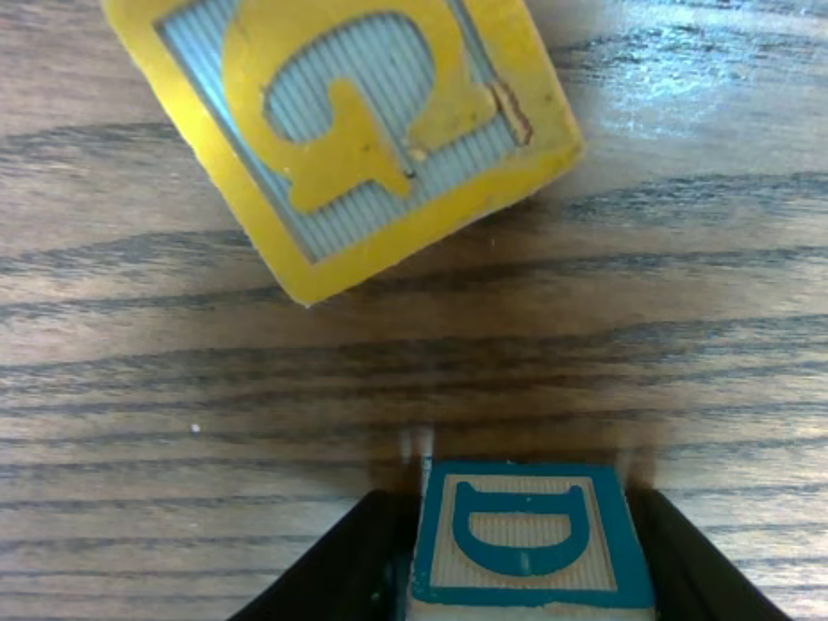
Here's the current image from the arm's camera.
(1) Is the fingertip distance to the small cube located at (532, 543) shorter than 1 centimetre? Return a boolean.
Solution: false
